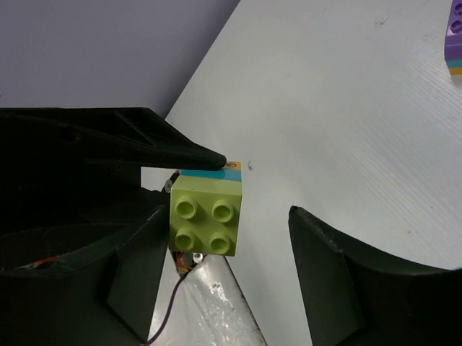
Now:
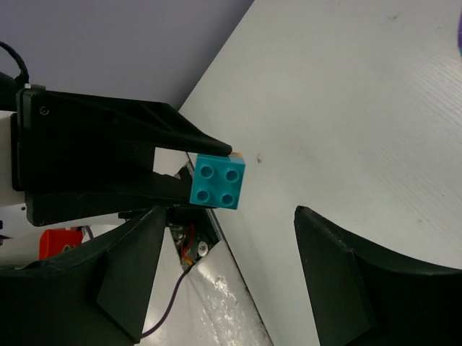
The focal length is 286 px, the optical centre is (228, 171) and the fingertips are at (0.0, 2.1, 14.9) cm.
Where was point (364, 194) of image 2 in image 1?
[355, 203]
